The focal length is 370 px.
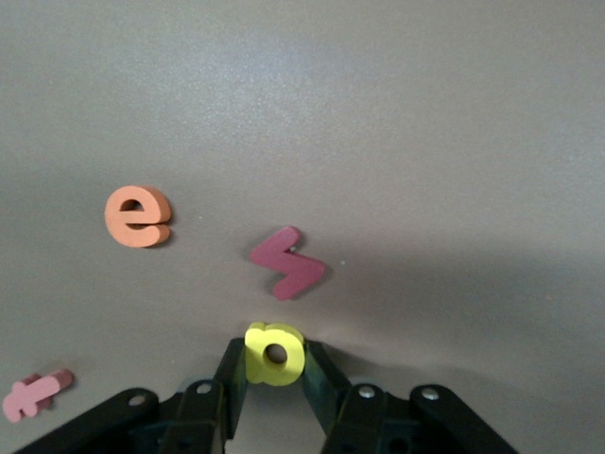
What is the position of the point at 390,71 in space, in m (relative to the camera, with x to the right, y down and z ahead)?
(0.033, -0.060, 0.139)

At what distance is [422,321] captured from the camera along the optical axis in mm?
147

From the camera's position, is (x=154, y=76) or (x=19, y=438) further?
(x=19, y=438)

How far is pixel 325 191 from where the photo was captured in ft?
0.481

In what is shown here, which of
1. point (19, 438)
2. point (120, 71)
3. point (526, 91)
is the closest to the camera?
point (526, 91)

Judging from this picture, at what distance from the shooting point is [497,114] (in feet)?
0.443

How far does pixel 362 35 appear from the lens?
0.455 feet

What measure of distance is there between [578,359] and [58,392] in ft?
0.751

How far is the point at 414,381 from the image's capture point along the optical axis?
150mm

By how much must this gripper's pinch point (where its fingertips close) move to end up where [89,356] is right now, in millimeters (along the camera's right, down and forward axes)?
(-90, 0, 6)

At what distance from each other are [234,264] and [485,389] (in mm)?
114

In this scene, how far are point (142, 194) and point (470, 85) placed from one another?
5.29 inches

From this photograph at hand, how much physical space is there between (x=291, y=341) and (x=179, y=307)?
0.173 feet

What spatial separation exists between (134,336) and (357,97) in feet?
0.465

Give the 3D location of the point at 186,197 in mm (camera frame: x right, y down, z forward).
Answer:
(-50, -13, 155)

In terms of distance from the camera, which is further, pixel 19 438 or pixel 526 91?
pixel 19 438

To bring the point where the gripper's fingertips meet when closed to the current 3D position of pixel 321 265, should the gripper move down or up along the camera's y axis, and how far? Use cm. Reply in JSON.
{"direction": "up", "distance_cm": 4.5}

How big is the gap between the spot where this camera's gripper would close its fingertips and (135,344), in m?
0.067

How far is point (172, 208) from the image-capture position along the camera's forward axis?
15.6 centimetres

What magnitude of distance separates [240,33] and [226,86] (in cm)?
2.1

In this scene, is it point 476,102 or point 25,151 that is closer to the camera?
point 476,102

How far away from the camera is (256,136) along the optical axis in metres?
0.148

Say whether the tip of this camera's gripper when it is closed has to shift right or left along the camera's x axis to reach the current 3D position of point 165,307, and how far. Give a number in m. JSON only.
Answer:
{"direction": "left", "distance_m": 0.051}

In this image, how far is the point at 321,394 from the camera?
0.122 m

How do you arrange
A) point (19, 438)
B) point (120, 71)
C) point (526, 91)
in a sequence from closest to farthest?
point (526, 91), point (120, 71), point (19, 438)

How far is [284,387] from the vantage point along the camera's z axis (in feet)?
0.519

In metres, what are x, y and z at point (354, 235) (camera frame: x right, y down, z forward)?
(0.020, 0.003, 0.147)
